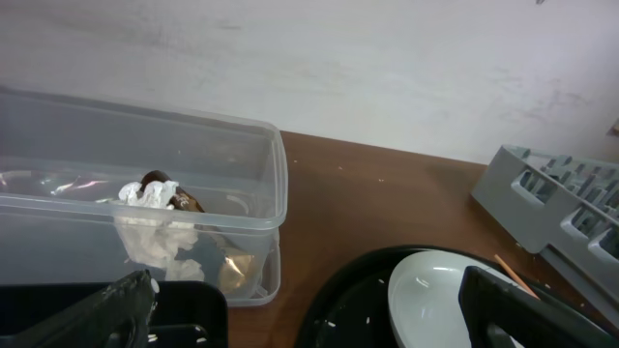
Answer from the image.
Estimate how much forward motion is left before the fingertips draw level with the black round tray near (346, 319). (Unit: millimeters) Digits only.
126
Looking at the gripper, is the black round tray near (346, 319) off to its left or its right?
right
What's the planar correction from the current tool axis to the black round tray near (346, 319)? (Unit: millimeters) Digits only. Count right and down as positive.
[33, 170]
